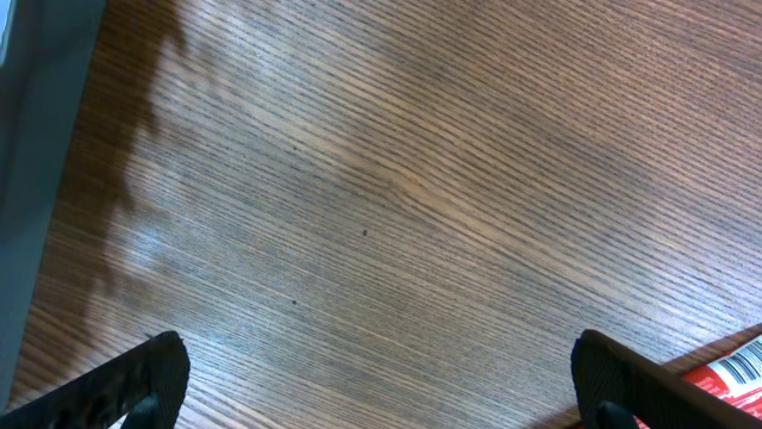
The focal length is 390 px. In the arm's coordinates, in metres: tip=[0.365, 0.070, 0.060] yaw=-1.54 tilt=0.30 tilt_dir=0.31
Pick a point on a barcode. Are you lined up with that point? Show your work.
Barcode: pixel (742, 364)
Spot straight below the gripper: (394, 265)
Offset right in the image ≈ 0.144 m
Offset up in the image ≈ -0.035 m
Image right, in the arm's axes = (cos(yaw), sin(yaw)) = (cos(-1.54), sin(-1.54)) = (0.031, -1.000)
Image up, in the arm's axes = (-sin(yaw), cos(yaw)) = (1.000, 0.031)
Move = offset right × image right + offset up × image up = 0.144 × (0.031, -1.000) + (-0.035) × (1.000, 0.031) = (-0.031, -0.145) m
Goal = tip + move = (0.365, 0.070) + (-0.031, -0.145) = (0.334, -0.075) m
Length of the move = √((-0.031)² + (-0.145)²) = 0.148 m
Lined up (within 0.02 m)? 0.148 ≥ 0.02, so no
